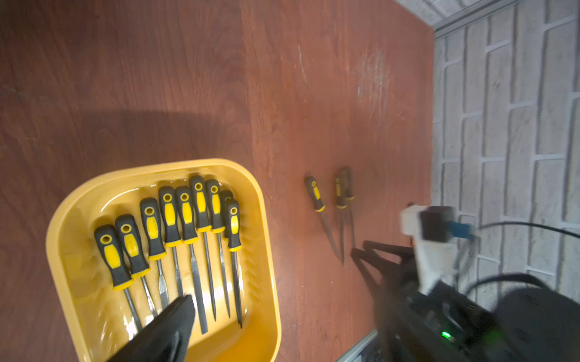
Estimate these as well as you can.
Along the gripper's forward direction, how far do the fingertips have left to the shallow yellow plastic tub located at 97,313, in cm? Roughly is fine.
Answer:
approximately 5 cm
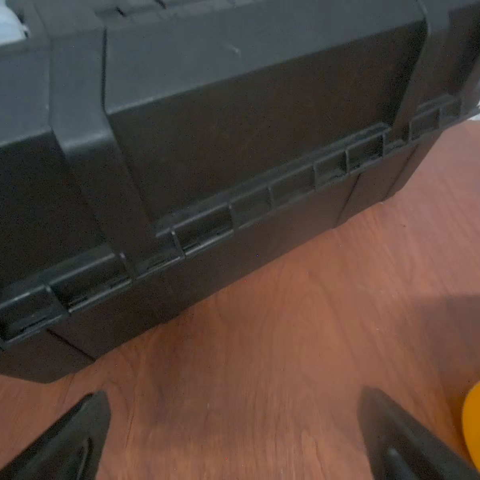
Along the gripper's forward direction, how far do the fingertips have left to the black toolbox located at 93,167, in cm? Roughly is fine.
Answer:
approximately 3 cm
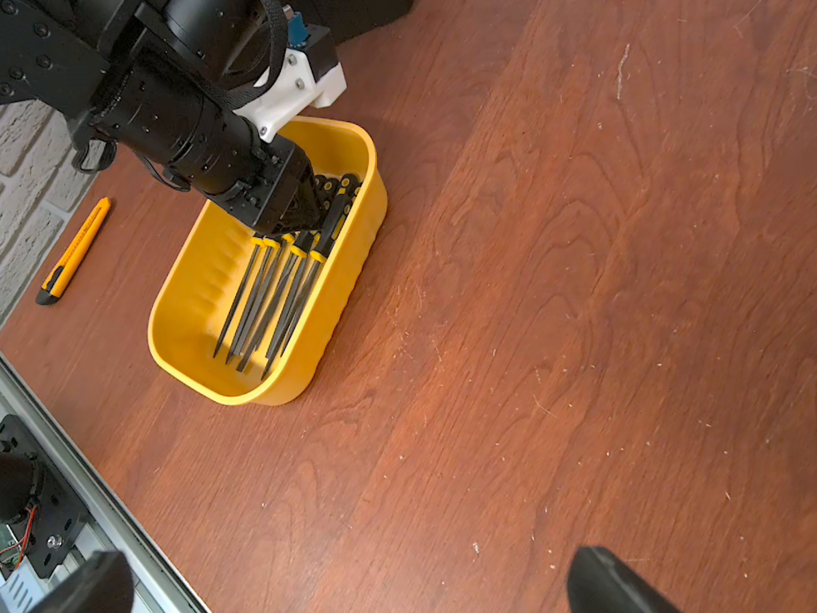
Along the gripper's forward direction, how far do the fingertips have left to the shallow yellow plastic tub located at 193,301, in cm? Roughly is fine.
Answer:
approximately 35 cm
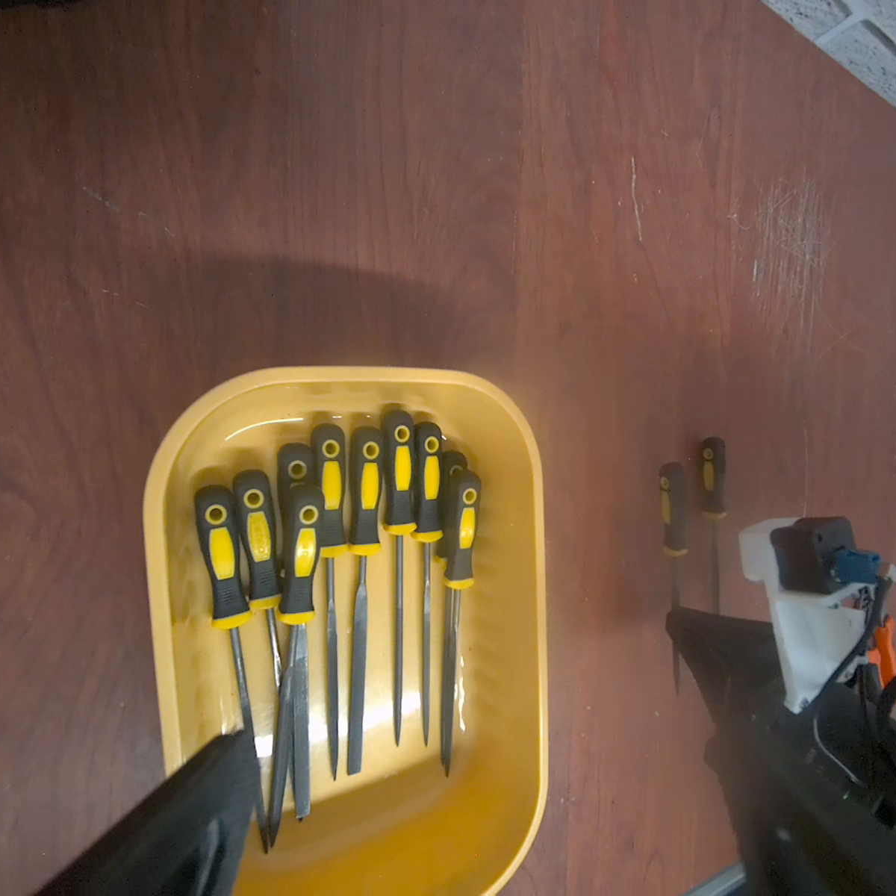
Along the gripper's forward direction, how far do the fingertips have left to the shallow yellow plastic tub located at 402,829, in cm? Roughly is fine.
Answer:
approximately 10 cm
